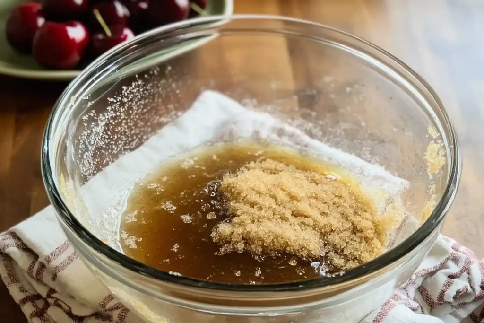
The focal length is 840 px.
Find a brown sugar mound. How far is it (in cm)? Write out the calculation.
Pixel: (298, 215)
Opposite edges: (226, 201), (387, 233)
Span in the image = √((387 - 226)² + (233 - 201)²) = 164 px
Actual span ≈ 6.9 cm
Depth = focal length × actual span / span in the image = 840 × 6.9 / 164 = 35.3 cm
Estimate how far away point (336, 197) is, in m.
0.366
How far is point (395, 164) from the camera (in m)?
0.389
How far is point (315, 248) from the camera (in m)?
0.338
